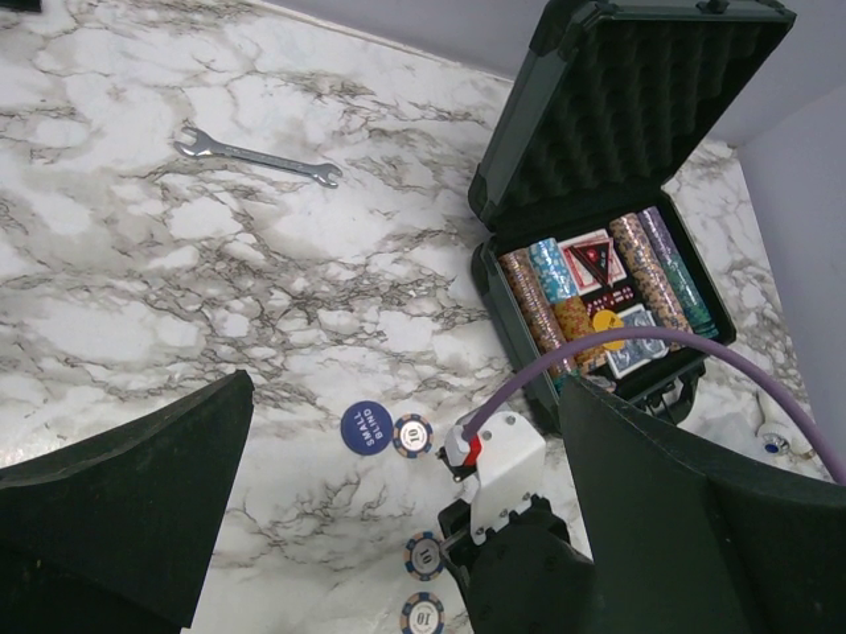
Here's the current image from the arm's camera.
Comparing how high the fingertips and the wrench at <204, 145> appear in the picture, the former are lower.
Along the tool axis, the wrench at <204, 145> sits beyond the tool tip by 34.3cm.
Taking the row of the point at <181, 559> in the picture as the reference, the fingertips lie above it.
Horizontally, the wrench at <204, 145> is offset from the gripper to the left.
